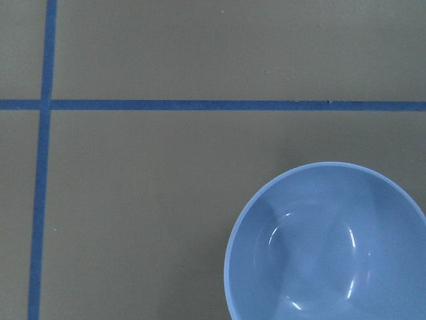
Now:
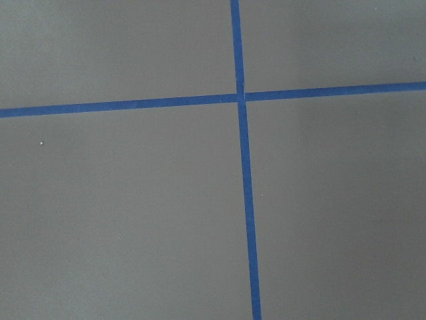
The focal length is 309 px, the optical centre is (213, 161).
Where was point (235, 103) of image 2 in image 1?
[37, 111]
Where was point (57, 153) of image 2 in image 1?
out of view
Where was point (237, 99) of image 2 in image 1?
[40, 106]
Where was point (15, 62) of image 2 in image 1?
out of view
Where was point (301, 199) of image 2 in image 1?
[112, 236]
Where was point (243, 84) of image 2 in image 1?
[50, 90]
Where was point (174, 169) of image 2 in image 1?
out of view
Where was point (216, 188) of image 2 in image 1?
[3, 215]
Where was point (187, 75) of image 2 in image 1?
out of view
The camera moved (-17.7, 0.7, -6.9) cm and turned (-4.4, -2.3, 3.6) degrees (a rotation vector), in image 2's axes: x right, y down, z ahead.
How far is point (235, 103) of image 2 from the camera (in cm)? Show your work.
Same point in image 1: (37, 111)
Lens distortion: small
Corrected for the turn = (37, 111) rotated by (4.4, 2.3, -3.6) degrees = (47, 98)
Disparity in x = 47 - 235 = -188 px
Pixels from centre = 47 - 213 = -166 px
Depth = (focal length · move right - pixels from centre · move ahead) / disparity = (309 · (-17.7) - (-166) · (-6.9)) / (-188) = (-5469.3 - 1145.4) / (-188) = -6614.7 / (-188) = 35.2 cm
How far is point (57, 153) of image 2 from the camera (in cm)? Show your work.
Same point in image 1: out of view, so can't triangulate
Estimated depth ≈ 35.5 cm
